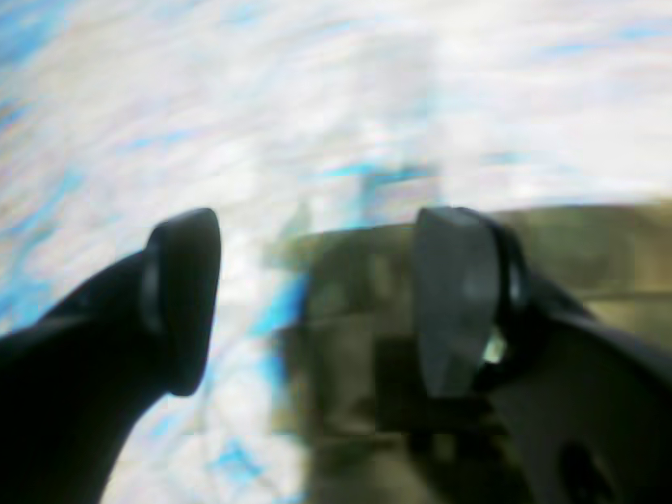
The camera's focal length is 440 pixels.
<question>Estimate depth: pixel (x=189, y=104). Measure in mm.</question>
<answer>280 mm</answer>
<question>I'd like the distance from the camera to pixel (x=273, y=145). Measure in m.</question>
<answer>0.254 m</answer>
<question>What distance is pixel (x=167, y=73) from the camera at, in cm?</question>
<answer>28.9 cm</answer>
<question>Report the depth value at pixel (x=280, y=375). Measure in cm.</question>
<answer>23.7 cm</answer>
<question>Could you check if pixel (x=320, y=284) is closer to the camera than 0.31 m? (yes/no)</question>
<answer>Yes</answer>
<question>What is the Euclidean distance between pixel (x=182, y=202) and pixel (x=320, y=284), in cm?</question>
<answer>10.5 cm</answer>
